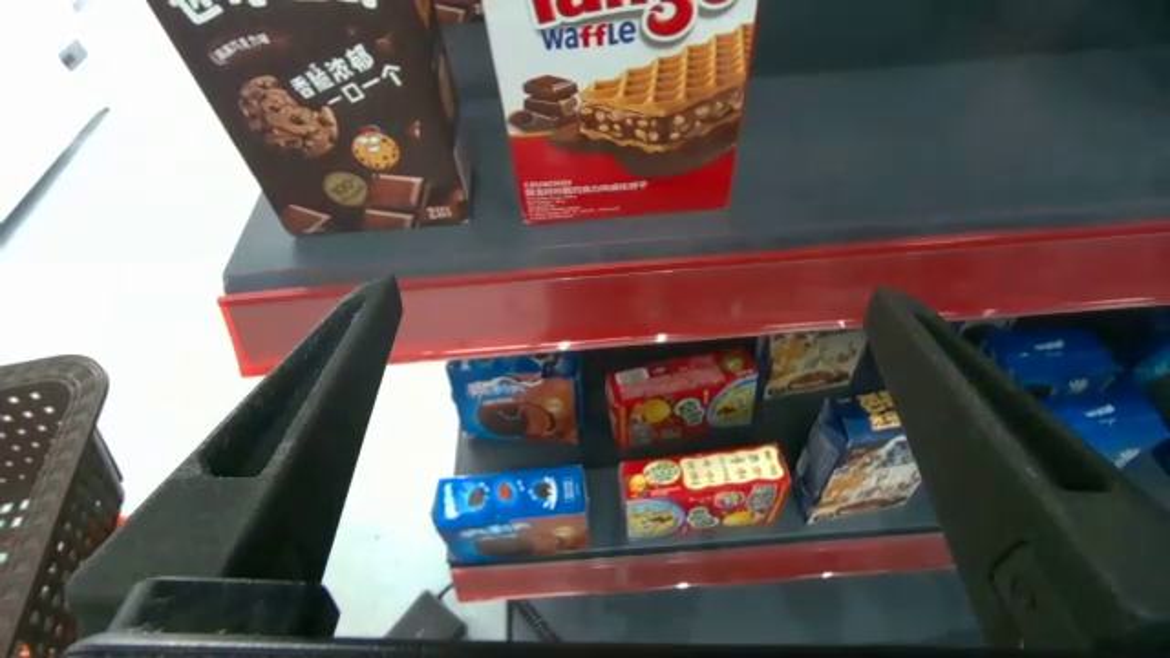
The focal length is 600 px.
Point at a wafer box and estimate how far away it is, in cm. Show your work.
Location: (622, 83)
Edge pixels: (505, 111), (743, 111)
Size in pixels = 743 - 505 = 238 px
Physical size ≈ 9.4 cm
Depth = focal length × physical size / size in pixels = 600 × 9.4 / 238 = 23.7 cm
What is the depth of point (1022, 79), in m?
0.32
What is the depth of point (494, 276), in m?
0.26
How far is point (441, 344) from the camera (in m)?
0.28
